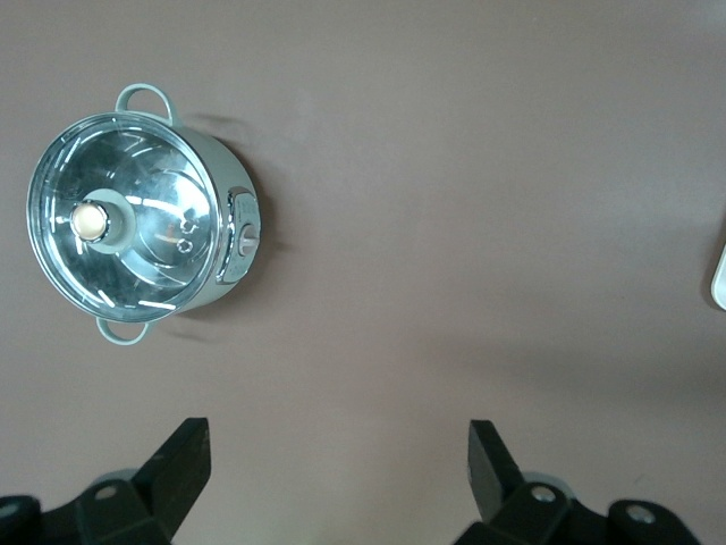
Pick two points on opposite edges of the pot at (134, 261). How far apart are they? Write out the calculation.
Physical size ≈ 26.1 cm
Opposite edges: (59, 135), (220, 297)
Size in pixels = √((220 - 59)² + (297 - 135)²) = 228 px
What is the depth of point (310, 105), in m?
0.59
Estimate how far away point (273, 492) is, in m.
0.68
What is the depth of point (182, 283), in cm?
56.9
